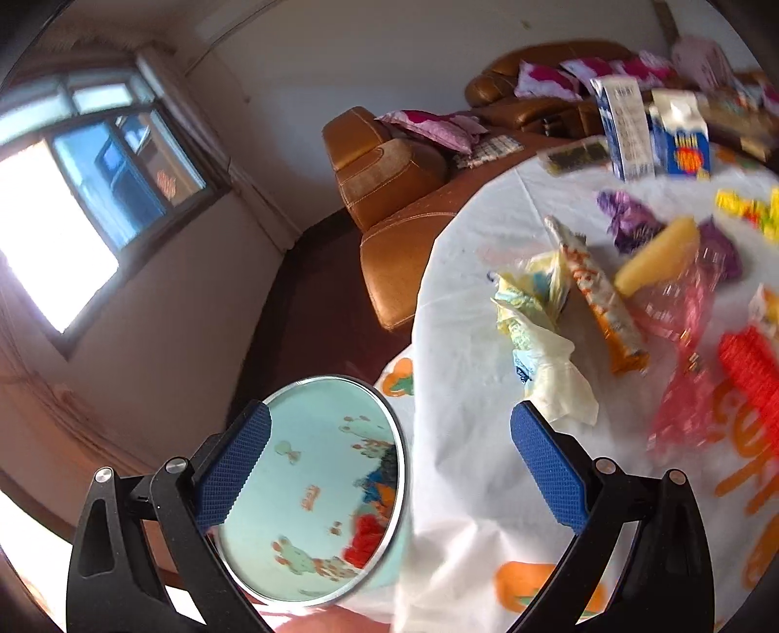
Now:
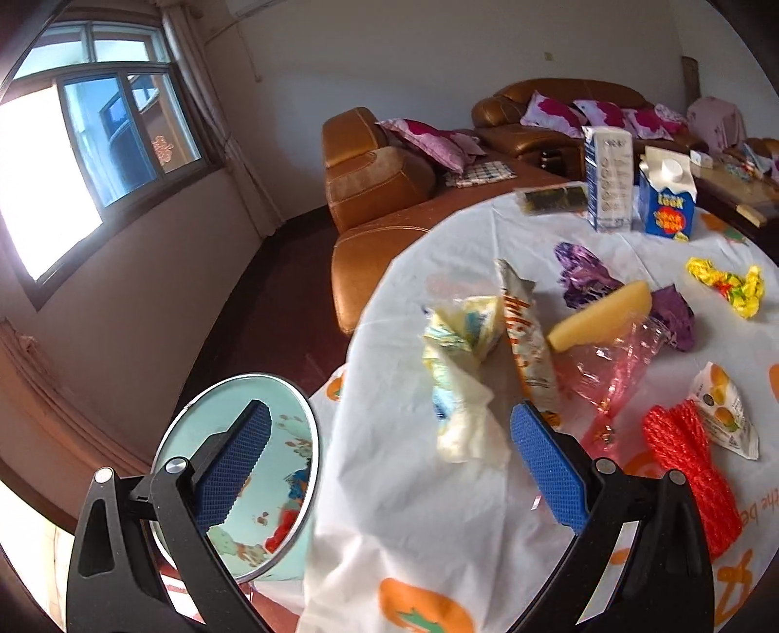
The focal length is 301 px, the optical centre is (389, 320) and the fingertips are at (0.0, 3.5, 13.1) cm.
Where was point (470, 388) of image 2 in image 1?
[551, 341]
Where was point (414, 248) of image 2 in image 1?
[453, 225]
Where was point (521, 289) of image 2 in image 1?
[578, 242]
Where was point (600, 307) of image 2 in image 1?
[656, 245]
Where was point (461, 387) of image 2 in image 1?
[542, 342]
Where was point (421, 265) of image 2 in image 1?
[467, 239]
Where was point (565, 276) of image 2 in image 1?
[615, 223]
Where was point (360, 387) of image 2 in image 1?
[436, 369]
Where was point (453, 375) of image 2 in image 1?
[532, 332]
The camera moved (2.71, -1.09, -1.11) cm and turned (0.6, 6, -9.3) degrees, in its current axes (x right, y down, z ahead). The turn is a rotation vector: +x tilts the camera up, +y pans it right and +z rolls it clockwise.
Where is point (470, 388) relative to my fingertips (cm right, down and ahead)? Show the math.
In image 1: (551, 341)
Lens distortion: too large to triangulate
Depth ≈ 14.4 cm
Right of the camera ≈ 4.0 cm
Down from the camera ≈ 3.4 cm
From the fingertips = (right, down, depth) − fingertips = (4.0, 3.4, 14.4) − (0.0, 3.5, 13.1) = (4.0, -0.1, 1.3) cm
Between the fingers? maybe
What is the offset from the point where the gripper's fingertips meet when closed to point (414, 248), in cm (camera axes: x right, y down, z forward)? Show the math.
In image 1: (453, 225)
Lens distortion: too large to triangulate
Depth ≈ 36.3 cm
Right of the camera ≈ 3.0 cm
Down from the camera ≈ -8.9 cm
From the fingertips = (right, down, depth) − fingertips = (3.0, -8.9, 36.3) − (0.0, 3.5, 13.1) = (3.0, -12.4, 23.2) cm
Between the fingers? no
